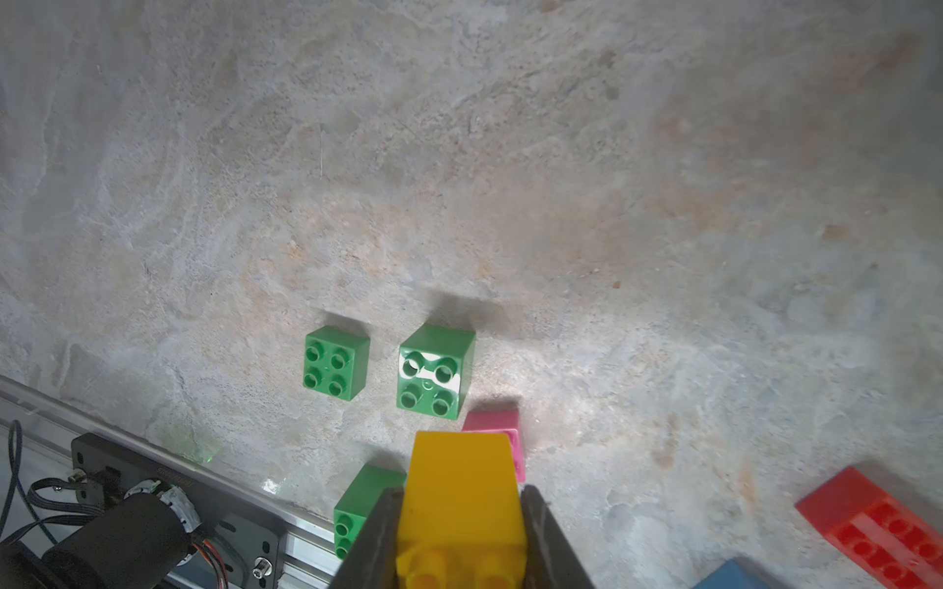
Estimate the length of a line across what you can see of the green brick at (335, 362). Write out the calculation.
Real span ≈ 3.6 cm
Edge pixels: (304, 359), (366, 366)
Span in the image = √((366 - 304)² + (366 - 359)²) = 62 px
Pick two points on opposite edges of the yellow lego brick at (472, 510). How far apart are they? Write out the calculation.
Real span ≈ 2.8 cm
Edge pixels: (402, 510), (520, 510)
Span in the image = 520 - 402 = 118 px
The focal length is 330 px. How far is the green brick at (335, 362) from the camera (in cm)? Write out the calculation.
Distance = focal length × real span / span in the image = 330 × 3.6 / 62 = 19.2 cm
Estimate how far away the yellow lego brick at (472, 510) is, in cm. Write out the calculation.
Distance = focal length × real span / span in the image = 330 × 2.8 / 118 = 7.8 cm
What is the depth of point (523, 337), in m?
0.187
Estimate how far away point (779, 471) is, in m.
0.173
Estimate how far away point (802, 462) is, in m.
0.169
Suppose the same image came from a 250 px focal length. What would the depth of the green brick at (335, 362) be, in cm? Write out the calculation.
Distance = focal length × real span / span in the image = 250 × 3.6 / 62 = 14.5 cm
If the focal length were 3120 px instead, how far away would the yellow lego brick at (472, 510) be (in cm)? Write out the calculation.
Distance = focal length × real span / span in the image = 3120 × 2.8 / 118 = 74.0 cm
